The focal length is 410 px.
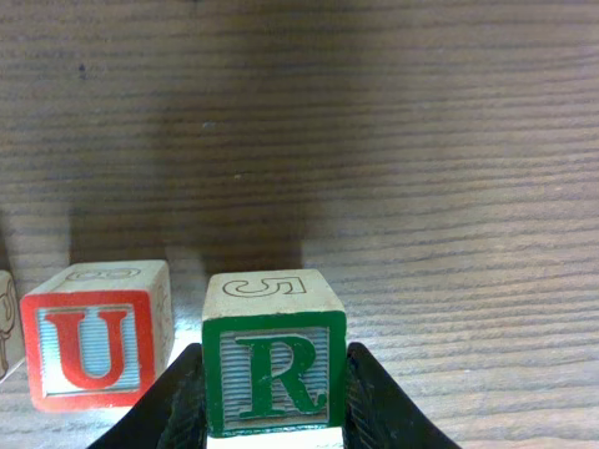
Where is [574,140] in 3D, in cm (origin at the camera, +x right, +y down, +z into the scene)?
(9.0, -2.8, 14.0)

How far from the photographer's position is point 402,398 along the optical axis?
0.227ft

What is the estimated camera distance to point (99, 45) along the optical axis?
110 millimetres

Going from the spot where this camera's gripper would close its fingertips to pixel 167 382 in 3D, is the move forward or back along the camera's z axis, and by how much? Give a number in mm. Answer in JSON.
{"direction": "back", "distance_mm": 21}

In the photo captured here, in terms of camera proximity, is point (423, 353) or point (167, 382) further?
point (423, 353)

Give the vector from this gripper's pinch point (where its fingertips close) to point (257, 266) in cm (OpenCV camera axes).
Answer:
(-0.5, -2.1, 3.3)

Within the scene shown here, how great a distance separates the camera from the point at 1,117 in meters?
0.11

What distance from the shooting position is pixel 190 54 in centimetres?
11.5

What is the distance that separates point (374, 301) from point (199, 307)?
2.26 inches

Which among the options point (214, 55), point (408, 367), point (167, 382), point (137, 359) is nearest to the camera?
point (167, 382)

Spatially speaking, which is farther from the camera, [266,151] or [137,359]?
[266,151]

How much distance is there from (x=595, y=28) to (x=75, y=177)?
0.552 feet

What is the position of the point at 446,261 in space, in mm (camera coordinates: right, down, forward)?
(48, 12, 139)

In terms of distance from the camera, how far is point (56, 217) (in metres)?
0.12

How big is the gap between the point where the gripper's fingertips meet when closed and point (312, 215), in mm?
51

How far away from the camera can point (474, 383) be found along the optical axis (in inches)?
5.80

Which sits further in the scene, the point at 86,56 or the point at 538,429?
the point at 538,429

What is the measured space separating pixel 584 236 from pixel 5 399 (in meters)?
0.20

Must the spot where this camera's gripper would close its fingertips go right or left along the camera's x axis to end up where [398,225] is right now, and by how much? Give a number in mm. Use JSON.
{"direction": "right", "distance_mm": 40}

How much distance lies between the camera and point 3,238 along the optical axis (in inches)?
4.45

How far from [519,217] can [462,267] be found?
0.03 meters

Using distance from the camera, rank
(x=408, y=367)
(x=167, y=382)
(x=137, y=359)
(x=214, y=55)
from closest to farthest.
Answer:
1. (x=167, y=382)
2. (x=137, y=359)
3. (x=214, y=55)
4. (x=408, y=367)

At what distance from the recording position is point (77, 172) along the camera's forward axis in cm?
11.4

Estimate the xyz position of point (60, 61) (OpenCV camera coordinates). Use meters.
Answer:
(-0.068, -0.046, 0.109)

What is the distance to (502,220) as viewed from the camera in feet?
0.46
